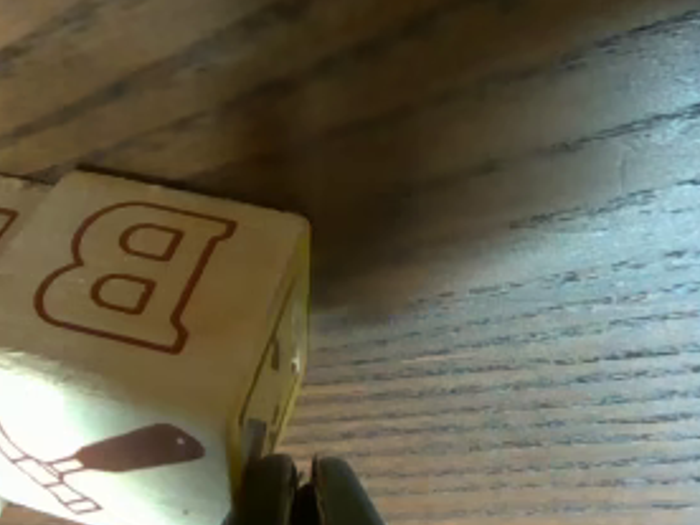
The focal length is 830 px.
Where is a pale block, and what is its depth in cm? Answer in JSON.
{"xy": [123, 351], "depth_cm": 8.0}
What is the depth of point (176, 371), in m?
0.078
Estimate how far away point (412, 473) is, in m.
0.124
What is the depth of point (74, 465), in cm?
8.6
